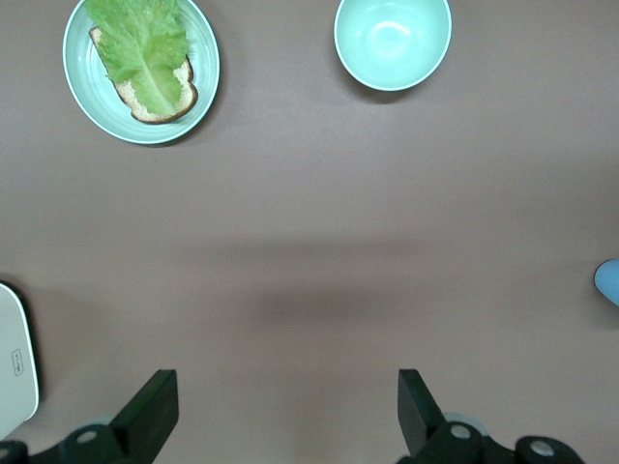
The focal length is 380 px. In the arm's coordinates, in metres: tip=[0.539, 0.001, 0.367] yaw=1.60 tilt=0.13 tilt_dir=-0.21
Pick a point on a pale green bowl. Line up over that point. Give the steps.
Pale green bowl: pixel (392, 43)
Spot straight below the gripper: (313, 223)
Gap right in the image ≈ 0.104 m
Gap up in the image ≈ 0.232 m
Image right, in the arm's axes = (cos(yaw), sin(yaw)) = (cos(1.60), sin(1.60)) = (-0.029, 1.000)
Image up, in the arm's axes = (-sin(yaw), cos(yaw)) = (-1.000, -0.029)
Move = gap right · image right + gap up · image up = 0.104 · (-0.029, 1.000) + 0.232 · (-1.000, -0.029) = (-0.235, 0.097) m
New position = tip + move = (0.539, 0.001) + (-0.235, 0.097) = (0.304, 0.098) m
Length of the move = √((-0.235)² + 0.097²) = 0.254 m
Lined up to begin with (within 0.02 m)? 0.254 ≥ 0.02, so no
